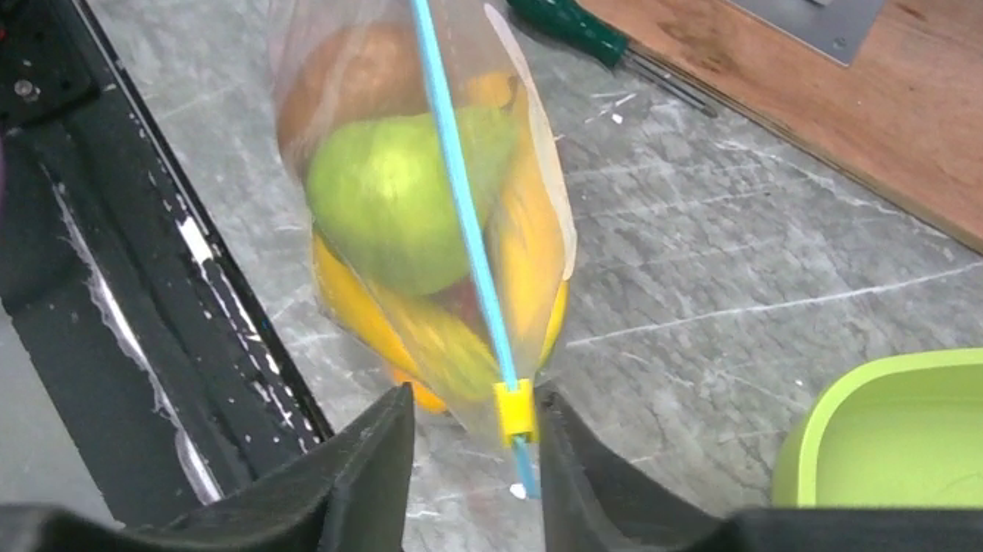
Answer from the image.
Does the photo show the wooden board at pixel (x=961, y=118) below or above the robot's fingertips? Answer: Above
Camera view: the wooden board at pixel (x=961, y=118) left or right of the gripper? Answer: Right
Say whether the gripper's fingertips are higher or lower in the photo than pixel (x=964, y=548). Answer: Higher
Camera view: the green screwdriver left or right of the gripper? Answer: Right
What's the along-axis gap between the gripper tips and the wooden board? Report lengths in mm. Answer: 288 mm
